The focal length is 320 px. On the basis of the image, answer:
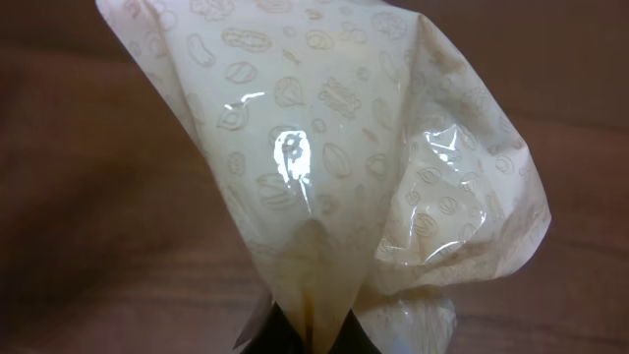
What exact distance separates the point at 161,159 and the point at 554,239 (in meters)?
0.456

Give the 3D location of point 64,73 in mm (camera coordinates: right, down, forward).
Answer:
(-380, -157, 485)

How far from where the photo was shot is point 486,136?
0.398ft

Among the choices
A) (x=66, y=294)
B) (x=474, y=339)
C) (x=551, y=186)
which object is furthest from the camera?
(x=551, y=186)

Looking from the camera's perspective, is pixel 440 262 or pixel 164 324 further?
pixel 164 324

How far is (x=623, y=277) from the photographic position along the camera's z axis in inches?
12.19

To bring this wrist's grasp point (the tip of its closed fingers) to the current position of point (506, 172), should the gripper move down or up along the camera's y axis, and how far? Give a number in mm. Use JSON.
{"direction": "up", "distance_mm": 36}

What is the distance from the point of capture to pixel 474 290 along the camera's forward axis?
1.013 ft

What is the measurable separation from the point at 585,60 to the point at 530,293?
0.843ft

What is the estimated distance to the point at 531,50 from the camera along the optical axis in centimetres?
34.7

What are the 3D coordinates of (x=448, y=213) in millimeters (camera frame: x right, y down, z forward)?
(50, 14, 116)

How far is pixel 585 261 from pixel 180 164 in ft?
1.497

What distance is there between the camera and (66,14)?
44.6 centimetres

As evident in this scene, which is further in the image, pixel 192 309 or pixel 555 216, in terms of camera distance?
pixel 555 216

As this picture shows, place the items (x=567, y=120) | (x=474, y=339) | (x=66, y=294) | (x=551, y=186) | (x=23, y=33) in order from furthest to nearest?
(x=23, y=33) > (x=567, y=120) > (x=551, y=186) > (x=66, y=294) > (x=474, y=339)

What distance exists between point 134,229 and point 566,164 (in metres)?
0.505

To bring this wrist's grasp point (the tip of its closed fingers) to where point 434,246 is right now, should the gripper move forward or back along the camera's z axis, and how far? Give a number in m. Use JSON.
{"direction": "forward", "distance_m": 0.019}

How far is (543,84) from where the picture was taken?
378mm

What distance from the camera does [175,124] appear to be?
426 millimetres

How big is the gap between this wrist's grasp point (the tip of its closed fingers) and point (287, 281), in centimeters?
3.6

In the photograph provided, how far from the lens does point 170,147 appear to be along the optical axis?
40.7 cm

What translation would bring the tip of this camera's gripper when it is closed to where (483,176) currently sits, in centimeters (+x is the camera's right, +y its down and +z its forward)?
(6.3, -3.4, 2.2)

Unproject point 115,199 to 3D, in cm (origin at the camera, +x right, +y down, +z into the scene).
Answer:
(-23.1, 2.8, 37.4)

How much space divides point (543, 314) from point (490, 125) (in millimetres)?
274

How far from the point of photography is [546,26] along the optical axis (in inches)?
12.64

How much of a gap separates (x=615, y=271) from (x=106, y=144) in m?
0.593

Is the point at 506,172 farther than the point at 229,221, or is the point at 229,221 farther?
the point at 229,221
